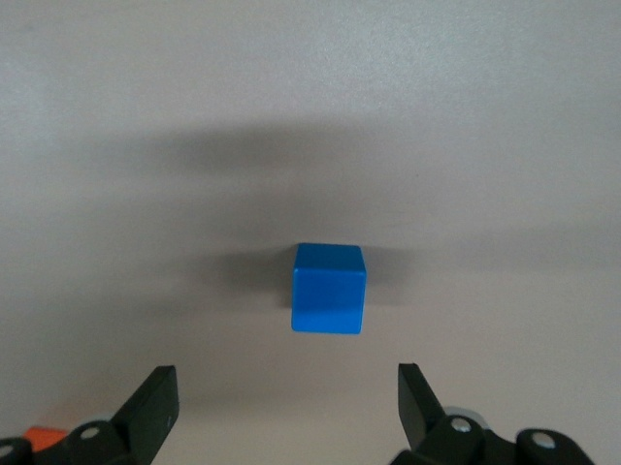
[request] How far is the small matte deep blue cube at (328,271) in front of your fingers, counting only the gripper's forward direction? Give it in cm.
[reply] About 9.4 cm, forward only.
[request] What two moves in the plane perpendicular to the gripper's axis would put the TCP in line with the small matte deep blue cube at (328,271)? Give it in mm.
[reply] Shift 22 mm to the right and 23 mm up.
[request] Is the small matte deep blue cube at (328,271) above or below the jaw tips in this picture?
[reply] In the picture, the small matte deep blue cube at (328,271) is above the jaw tips.
